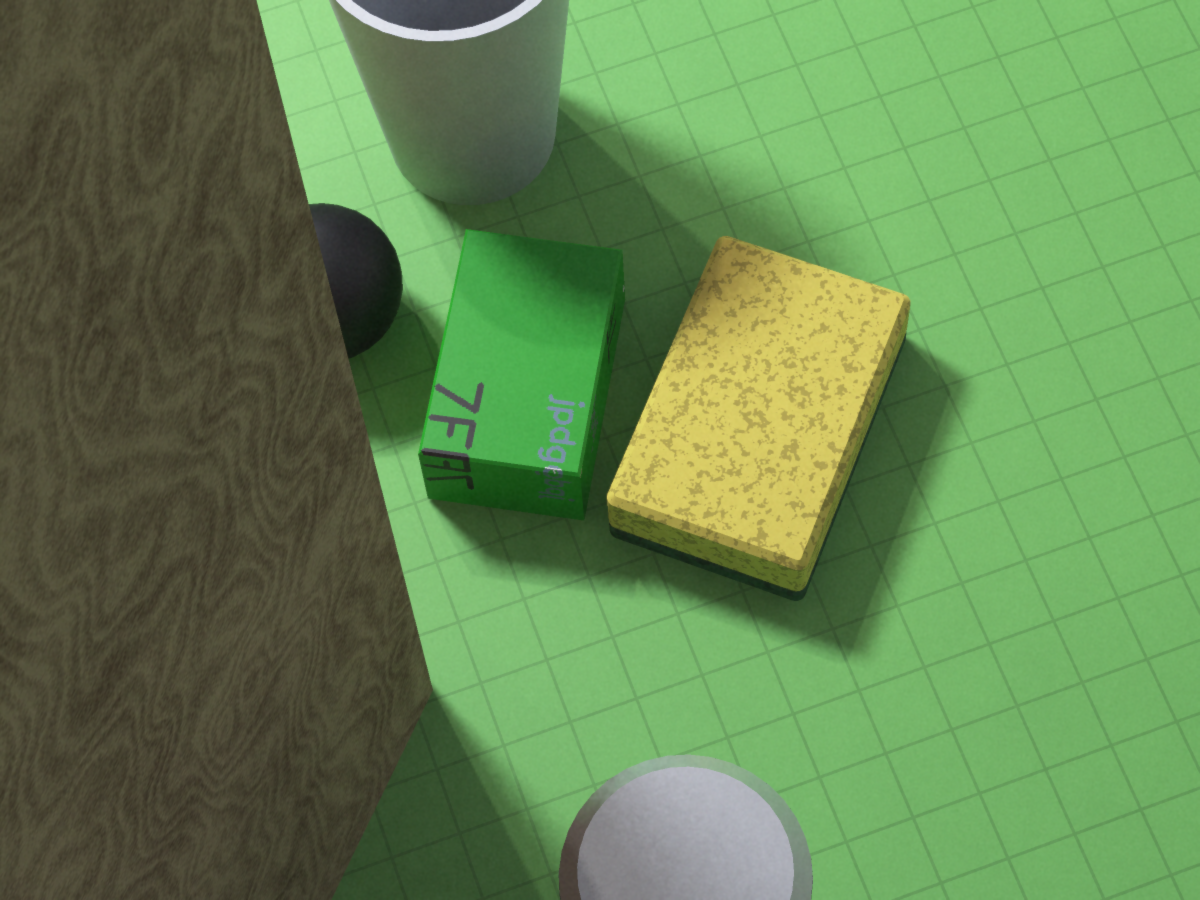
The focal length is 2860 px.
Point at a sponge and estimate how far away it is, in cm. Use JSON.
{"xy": [758, 417], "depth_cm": 75.6}
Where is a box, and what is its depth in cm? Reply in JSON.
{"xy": [523, 374], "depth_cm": 75.7}
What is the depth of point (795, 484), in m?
0.748
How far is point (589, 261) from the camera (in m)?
0.770
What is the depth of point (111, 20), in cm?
40.8
